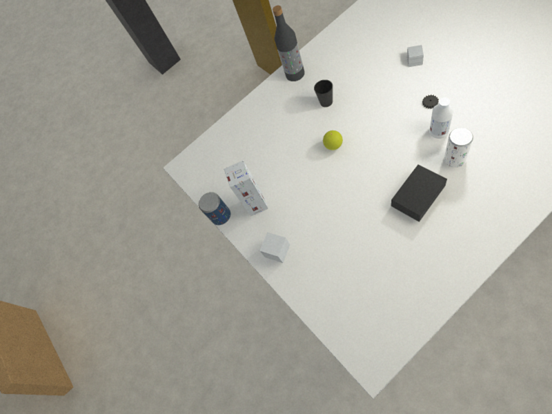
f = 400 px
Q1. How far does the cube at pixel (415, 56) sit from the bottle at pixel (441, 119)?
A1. Roughly 1.1 feet.

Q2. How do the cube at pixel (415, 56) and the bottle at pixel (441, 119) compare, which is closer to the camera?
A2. The bottle.

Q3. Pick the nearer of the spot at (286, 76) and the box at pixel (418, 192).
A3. The box at pixel (418, 192).

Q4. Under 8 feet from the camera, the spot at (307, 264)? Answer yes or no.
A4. Yes.

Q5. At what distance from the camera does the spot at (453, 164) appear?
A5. Roughly 4.1 feet.

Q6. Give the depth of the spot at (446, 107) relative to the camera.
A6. Roughly 3.9 feet.

